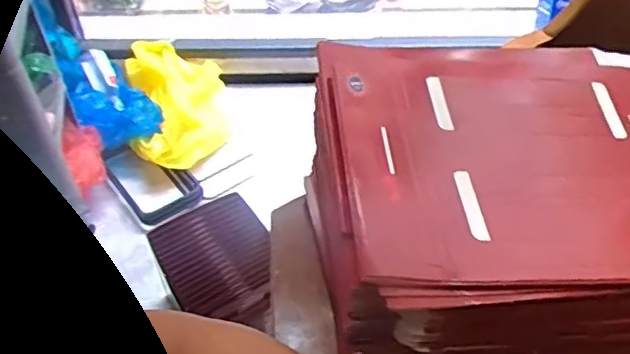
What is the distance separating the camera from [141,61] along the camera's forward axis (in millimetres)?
1603

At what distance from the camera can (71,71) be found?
61.49 inches

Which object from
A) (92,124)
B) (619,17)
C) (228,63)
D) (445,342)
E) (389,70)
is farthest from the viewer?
(228,63)

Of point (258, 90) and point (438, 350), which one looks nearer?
point (438, 350)

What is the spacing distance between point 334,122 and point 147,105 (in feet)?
3.79

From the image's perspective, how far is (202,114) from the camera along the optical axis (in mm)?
1591

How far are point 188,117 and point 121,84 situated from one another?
220 millimetres

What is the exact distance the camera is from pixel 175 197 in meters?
1.50

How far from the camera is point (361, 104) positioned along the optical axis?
1.460 ft

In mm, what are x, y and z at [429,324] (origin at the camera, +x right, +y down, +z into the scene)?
(65, 84, 347)

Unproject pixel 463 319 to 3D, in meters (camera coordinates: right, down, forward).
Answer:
(0.085, 0.081, 0.346)

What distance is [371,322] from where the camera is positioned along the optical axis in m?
0.36

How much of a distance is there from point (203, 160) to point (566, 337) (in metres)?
1.28

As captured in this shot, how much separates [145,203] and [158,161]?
0.12 metres

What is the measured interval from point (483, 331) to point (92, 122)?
133.6 centimetres

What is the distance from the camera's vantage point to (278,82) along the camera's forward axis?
5.599 ft

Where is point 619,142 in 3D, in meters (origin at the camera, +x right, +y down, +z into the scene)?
(0.225, -0.025, 0.449)

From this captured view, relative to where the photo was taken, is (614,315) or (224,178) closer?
(614,315)

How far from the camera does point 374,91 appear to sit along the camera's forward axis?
44.7cm

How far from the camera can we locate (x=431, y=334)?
1.151ft

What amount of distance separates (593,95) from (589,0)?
1.711ft

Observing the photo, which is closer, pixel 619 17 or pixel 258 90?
pixel 619 17

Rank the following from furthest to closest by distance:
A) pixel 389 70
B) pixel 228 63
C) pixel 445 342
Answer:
pixel 228 63 → pixel 389 70 → pixel 445 342
